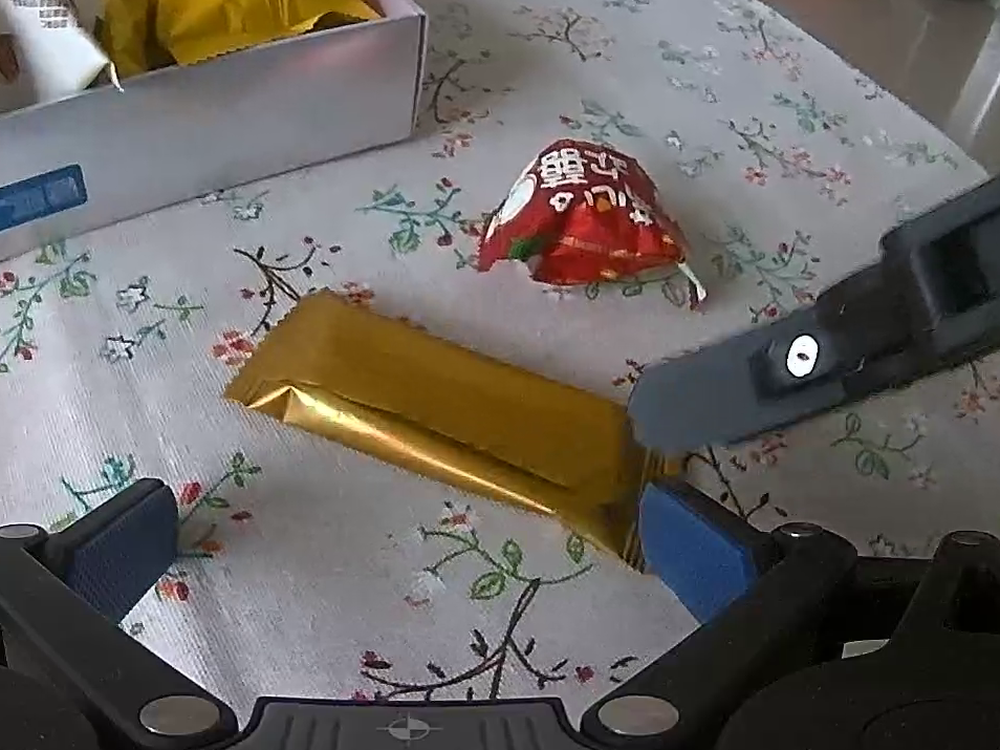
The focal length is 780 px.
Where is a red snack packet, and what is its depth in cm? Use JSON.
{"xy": [581, 215], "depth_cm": 19.6}
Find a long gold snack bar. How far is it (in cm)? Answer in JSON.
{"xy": [354, 377], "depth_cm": 17.2}
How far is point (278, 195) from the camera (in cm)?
23.1
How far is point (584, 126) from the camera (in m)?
0.279
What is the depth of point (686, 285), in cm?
22.2
